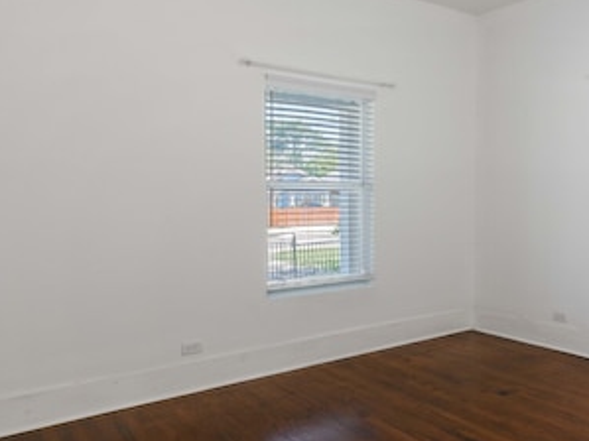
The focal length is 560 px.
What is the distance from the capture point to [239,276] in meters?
3.94

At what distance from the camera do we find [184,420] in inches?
132

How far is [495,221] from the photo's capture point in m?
4.80

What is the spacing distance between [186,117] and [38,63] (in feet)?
2.71

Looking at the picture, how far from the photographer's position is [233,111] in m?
3.87

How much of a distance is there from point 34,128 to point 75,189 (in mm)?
384

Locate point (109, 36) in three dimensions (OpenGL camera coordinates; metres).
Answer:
(-1.04, 1.09, -3.49)

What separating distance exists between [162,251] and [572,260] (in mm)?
2999

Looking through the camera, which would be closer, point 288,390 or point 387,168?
point 288,390

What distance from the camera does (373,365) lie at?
413 cm

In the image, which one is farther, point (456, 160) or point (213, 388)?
point (456, 160)

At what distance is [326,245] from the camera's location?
436cm

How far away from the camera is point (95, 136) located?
137 inches

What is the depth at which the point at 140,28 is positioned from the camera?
3567 mm

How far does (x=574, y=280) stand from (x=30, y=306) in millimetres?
3641

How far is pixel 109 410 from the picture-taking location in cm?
355

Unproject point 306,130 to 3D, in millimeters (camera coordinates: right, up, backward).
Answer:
(120, 679, -4215)

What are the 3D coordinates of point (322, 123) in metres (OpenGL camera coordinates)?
(0.24, 0.75, -4.29)

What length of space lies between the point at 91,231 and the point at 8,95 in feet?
2.73

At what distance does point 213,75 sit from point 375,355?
238 centimetres

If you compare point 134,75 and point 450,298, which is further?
point 450,298
